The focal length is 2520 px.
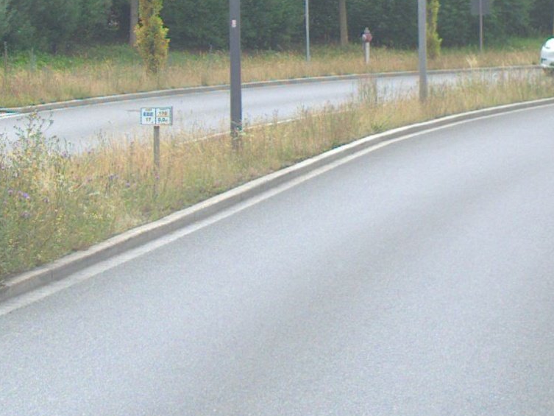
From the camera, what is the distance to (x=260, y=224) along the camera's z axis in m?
23.2

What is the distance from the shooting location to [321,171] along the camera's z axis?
29191mm

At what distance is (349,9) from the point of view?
7992cm

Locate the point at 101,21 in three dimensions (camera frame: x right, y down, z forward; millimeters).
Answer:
(-4571, -4817, 65565)

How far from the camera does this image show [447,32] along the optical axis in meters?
67.9

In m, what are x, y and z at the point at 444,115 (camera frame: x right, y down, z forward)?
(2.76, -1.51, 41.97)

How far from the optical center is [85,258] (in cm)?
1840

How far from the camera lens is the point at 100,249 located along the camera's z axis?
1908 centimetres

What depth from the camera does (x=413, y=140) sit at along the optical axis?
37.0 metres

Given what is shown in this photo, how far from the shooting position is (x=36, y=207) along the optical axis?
59.2ft

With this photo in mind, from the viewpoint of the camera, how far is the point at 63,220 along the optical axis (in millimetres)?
18506
